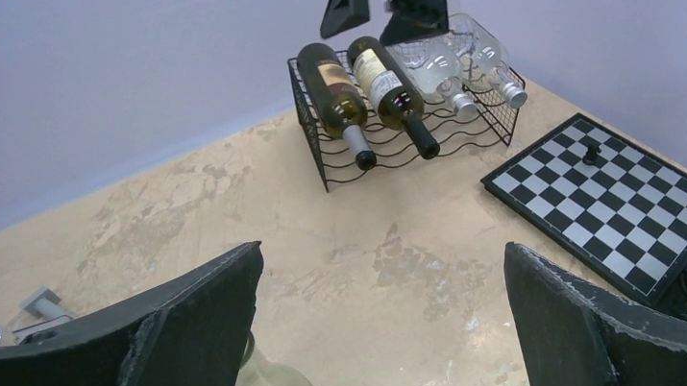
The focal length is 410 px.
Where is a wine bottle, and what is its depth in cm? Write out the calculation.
Pixel: (478, 49)
Edges: (462, 72), (505, 51)
Size in the image = √((505 − 462)² + (72 − 51)²) = 48 px
Real size ≈ 8.0 cm
Depth = focal length × real size / size in the image = 410 × 8.0 / 48 = 68.3 cm
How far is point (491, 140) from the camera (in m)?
0.822
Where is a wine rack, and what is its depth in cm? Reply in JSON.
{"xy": [487, 131], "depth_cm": 84.3}
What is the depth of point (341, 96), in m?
0.605
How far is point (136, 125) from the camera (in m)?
0.706
